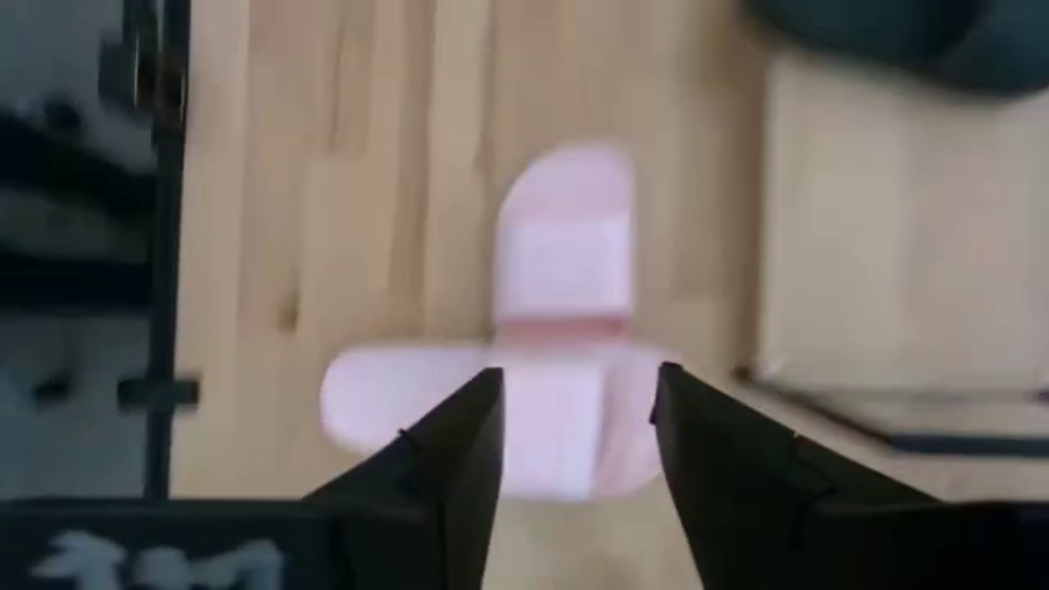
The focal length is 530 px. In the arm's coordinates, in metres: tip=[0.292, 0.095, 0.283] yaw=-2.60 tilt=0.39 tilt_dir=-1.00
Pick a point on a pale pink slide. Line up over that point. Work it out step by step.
Pale pink slide: at (581, 371)
Where the gripper would land: (548, 336)
Gap right in the image ≈ 0.019 m
Gap up in the image ≈ -0.019 m
Image right, in the arm's axes = (cos(yaw), sin(yaw)) = (cos(-2.60), sin(-2.60)) = (-0.857, -0.516)
Image up, in the arm's axes = (-sin(yaw), cos(yaw)) = (0.516, -0.857)
Move = gap right * image right + gap up * image up = 0.019 * (-0.857, -0.516) + (-0.019) * (0.516, -0.857) = (-0.026, 0.006) m
New position = tip + move = (0.292, 0.095) + (-0.026, 0.006) = (0.266, 0.101) m
Length of the move = sqrt((-0.026)^2 + 0.006^2) = 0.027 m
Lined up before moving (within 0.02 m)? 0.027 >= 0.02, so no
